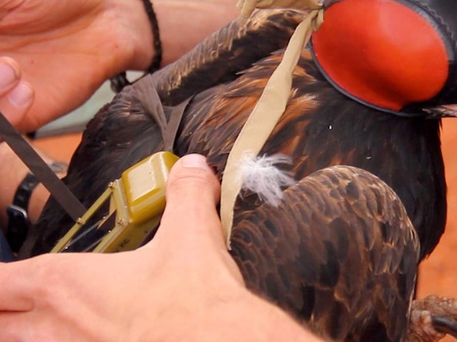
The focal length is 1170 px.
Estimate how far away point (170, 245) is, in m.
0.41
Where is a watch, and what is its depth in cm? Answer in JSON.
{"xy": [20, 213], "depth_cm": 64.6}
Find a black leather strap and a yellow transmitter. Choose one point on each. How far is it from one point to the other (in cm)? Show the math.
Black leather strap: at (22, 150), depth ≈ 48.0 cm
Yellow transmitter: at (127, 206), depth ≈ 44.9 cm
Difference in the image plane ≈ 5.1 cm
Depth difference = 48.0 − 44.9 = 3.1 cm
Straight-line distance = √(difference in the image plane² + depth difference²) = √(5.1² + 3.1²) = 6.0 cm
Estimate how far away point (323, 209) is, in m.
0.44
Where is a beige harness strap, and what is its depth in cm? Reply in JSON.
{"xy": [269, 94], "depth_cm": 44.6}
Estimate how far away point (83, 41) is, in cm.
60.5
